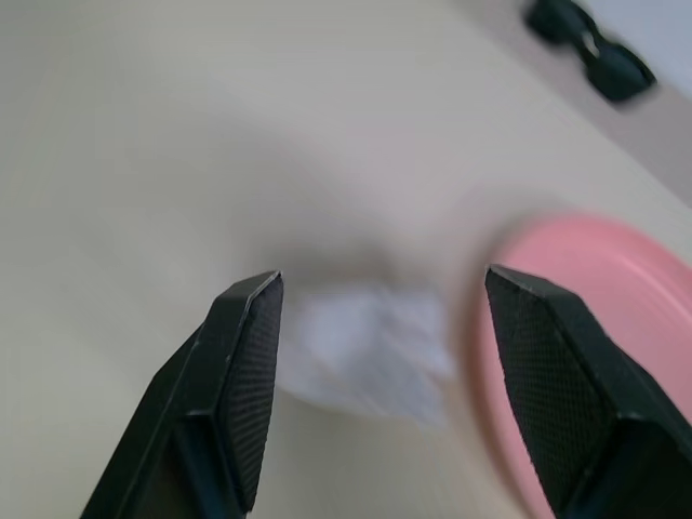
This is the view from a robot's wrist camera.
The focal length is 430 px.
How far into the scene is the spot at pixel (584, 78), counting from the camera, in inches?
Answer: ~16.1 in
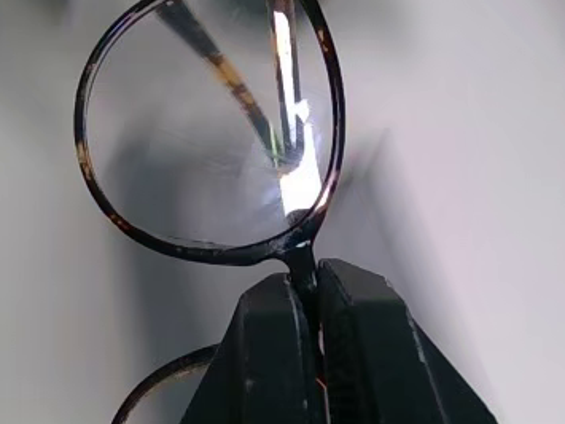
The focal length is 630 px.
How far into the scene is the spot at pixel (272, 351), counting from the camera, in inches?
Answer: ~2.8 in
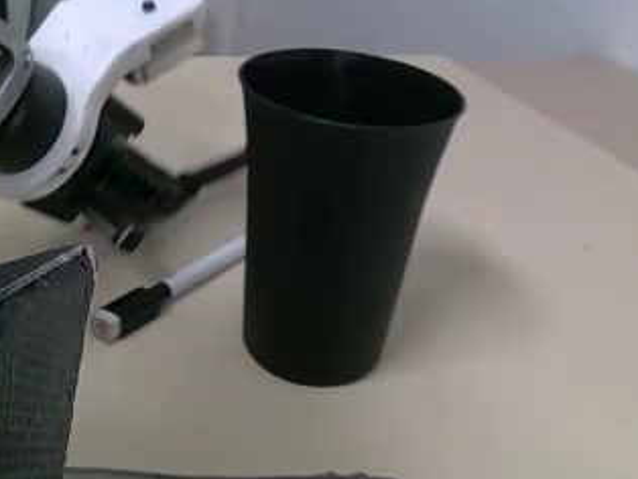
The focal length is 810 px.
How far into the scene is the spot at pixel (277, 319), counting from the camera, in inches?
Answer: ~12.0 in
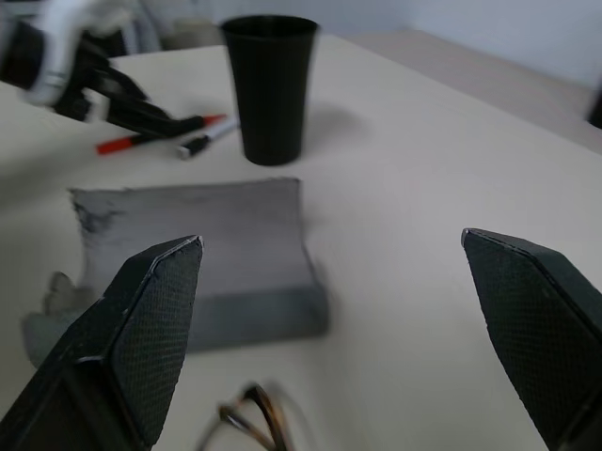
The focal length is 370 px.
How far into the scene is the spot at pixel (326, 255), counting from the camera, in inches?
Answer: ~10.1 in
